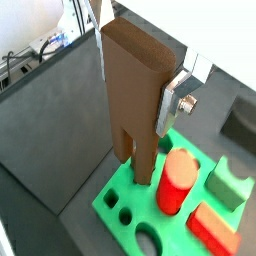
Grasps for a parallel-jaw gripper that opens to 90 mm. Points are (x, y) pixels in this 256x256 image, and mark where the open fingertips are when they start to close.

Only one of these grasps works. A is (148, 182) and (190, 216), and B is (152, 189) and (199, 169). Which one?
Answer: B

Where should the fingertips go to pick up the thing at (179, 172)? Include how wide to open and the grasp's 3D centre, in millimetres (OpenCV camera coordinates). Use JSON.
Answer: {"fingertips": [[157, 164], [197, 195]], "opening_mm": 71, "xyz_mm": [86, 63, 260]}

